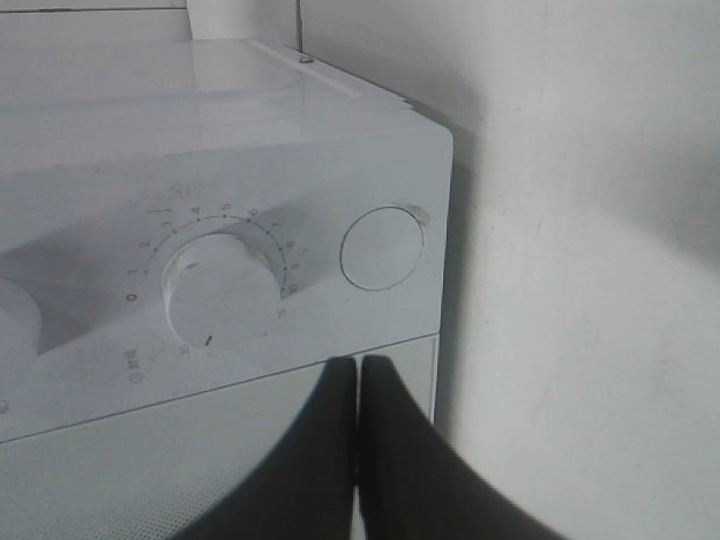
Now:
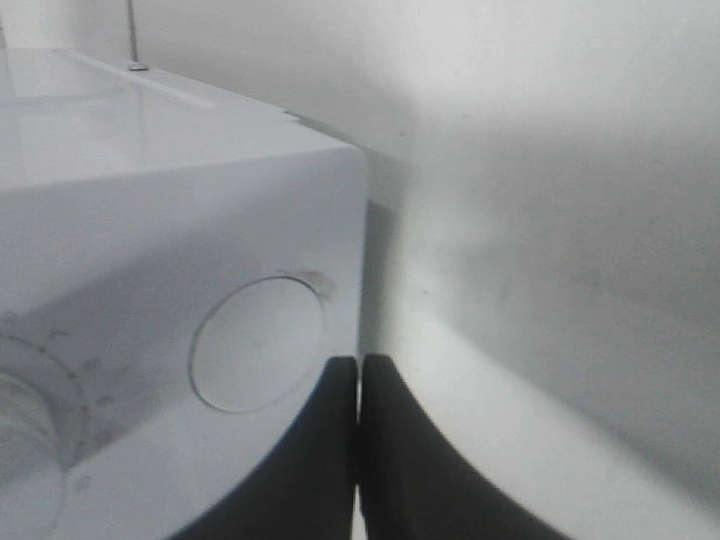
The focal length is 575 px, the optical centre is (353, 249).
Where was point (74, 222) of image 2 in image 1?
[289, 166]
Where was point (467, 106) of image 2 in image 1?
[521, 104]
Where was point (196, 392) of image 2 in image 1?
[343, 271]
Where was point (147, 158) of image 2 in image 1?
[324, 133]
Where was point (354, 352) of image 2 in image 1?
[443, 263]
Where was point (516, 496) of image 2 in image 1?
[537, 358]
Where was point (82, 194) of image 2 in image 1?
[294, 152]
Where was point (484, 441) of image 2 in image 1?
[521, 324]
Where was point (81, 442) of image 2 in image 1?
[281, 288]
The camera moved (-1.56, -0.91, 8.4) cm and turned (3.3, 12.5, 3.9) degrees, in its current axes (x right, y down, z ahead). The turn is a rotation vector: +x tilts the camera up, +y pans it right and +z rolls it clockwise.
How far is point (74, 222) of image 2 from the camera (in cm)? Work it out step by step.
Same point in image 1: (289, 166)
Lens distortion: small
Corrected for the turn = (289, 166) rotated by (-3.3, -12.5, -3.9) degrees = (153, 205)
Shift in x = 153 − 74 = 79 px
Pixels from centre = 153 − 353 = -200 px
Depth = (focal length × move right − pixels from centre × move ahead) ÷ shift = (575 × (-1.56) − (-200) × 8.4) ÷ 79 = (-897 − (-1680)) ÷ 79 = 783 ÷ 79 = 9.9 cm
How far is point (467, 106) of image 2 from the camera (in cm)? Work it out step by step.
Same point in image 1: (521, 104)
Lens distortion: small
Corrected for the turn = (521, 104) rotated by (-3.3, -12.5, -3.9) degrees = (381, 137)
Shift in x = 381 − 467 = -86 px
Pixels from centre = 381 − 353 = 28 px
Depth = (focal length × move right − pixels from centre × move ahead) ÷ shift = (575 × (-1.56) − 28 × 8.4) ÷ (-86) = (-897 − 235.2) ÷ (-86) = -1132.2 ÷ (-86) = 13.2 cm
